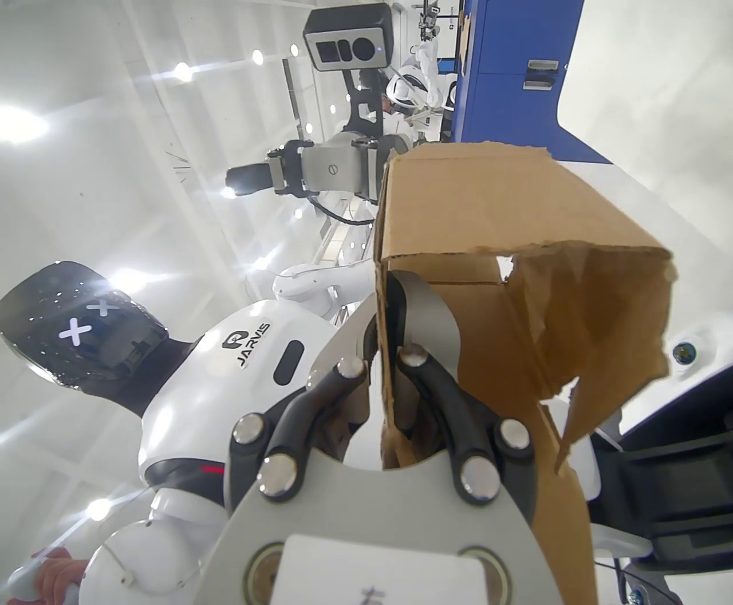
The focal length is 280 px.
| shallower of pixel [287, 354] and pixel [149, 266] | pixel [287, 354] |
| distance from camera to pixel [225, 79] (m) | 3.76 |
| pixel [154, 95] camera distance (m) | 2.95 |
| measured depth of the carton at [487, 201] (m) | 0.09 |
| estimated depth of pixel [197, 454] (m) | 0.29 |
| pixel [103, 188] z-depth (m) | 2.62 |
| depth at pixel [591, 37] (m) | 0.43 |
